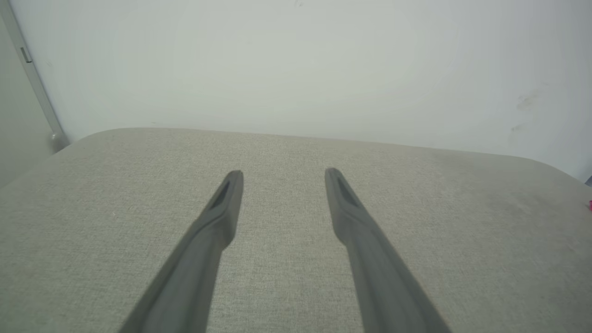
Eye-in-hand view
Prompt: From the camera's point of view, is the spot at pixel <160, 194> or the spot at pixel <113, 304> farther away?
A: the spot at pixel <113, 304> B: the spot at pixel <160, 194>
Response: B

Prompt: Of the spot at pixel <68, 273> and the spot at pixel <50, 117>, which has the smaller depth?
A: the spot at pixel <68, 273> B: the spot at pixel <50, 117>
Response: A

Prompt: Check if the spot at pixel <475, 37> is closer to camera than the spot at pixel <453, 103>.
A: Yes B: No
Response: A

